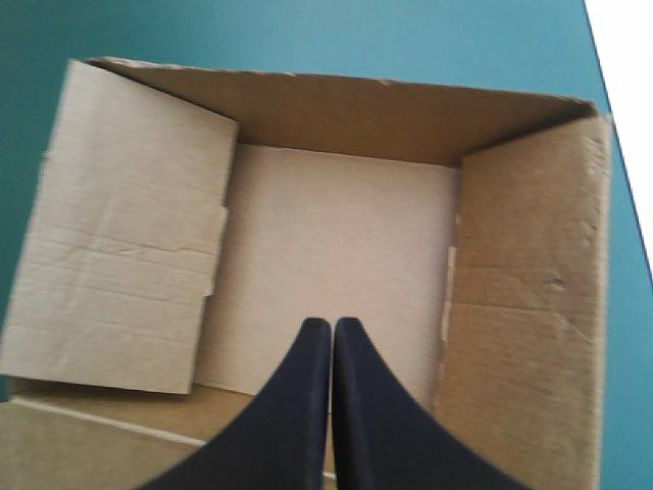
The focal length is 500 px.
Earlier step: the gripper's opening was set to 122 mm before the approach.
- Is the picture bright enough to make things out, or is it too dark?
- Bright enough, though slightly soft.
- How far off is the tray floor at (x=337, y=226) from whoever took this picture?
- Around 36.3 cm.
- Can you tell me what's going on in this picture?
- An open, empty cardboard box sits on a teal surface, seen from above with a dark gripper reaching in from the bottom edge.
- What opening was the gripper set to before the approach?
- It was set to 122 mm.
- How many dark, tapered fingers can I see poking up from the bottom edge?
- There are two dark fingers.
